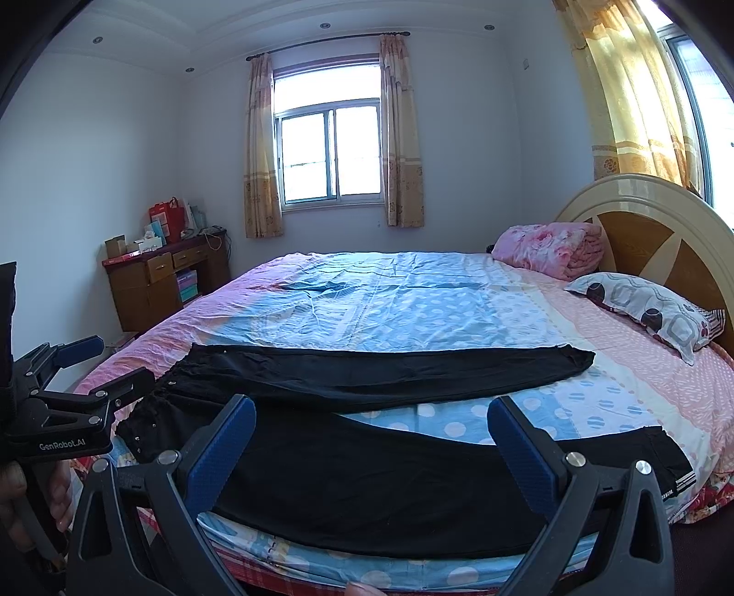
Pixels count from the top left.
how far behind pixel (295, 268), depth-wise, is pixel (357, 167)? Give it in metres. Leave out the unit.
0.97
how far behind pixel (240, 283), depth-wise, is pixel (372, 97)? Give it in metres. Leave out the unit.
0.85
how far behind pixel (419, 338), depth-wise, is pixel (503, 158)? Give it in metres. Leave out the unit.
1.39
